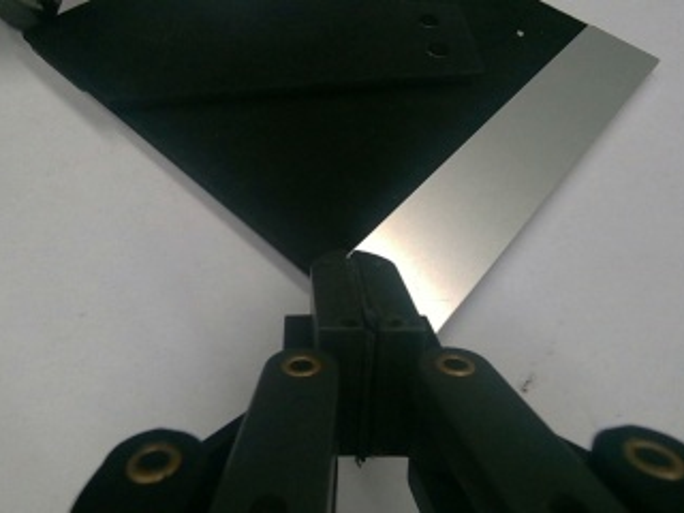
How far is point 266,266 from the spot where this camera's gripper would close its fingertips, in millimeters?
22

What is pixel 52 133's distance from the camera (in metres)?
0.13

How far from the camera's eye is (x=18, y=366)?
0.318ft

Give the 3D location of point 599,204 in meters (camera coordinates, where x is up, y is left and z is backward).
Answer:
(0.016, -0.078, -0.146)

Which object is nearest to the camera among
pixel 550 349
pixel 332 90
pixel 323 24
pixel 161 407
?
pixel 161 407

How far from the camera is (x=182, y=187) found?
127mm

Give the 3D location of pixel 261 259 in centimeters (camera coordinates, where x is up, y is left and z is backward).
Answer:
(-0.1, 2.1, -11.9)

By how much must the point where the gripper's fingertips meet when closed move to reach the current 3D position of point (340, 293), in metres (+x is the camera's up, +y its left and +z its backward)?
(0.000, 0.002, 0.030)

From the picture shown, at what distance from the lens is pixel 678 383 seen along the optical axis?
119 millimetres

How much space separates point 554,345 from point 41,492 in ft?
0.39

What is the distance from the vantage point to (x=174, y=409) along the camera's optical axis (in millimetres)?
98

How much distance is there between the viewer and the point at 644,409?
0.374ft

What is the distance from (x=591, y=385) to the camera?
11.5cm

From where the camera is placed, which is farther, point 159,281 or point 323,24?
point 323,24

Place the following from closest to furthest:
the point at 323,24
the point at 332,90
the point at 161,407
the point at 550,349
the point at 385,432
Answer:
1. the point at 385,432
2. the point at 161,407
3. the point at 550,349
4. the point at 332,90
5. the point at 323,24

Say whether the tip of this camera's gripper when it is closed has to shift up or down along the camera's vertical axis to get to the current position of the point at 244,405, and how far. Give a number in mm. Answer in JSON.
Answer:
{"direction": "down", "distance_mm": 26}

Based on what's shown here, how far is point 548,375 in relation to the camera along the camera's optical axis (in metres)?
0.12

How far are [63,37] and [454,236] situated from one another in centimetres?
14.2

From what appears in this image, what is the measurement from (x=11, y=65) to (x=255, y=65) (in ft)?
0.26

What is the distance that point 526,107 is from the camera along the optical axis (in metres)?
0.16

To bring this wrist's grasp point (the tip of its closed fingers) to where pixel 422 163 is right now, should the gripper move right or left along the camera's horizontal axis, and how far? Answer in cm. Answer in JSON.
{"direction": "right", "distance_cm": 2.1}

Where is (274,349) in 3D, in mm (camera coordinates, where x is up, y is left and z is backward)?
(-22, 16, -107)

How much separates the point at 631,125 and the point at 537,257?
0.07m

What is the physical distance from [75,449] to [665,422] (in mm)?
132

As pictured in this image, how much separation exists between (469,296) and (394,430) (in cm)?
5.6

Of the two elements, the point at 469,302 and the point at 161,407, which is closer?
the point at 161,407

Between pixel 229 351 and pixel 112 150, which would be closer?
pixel 229 351
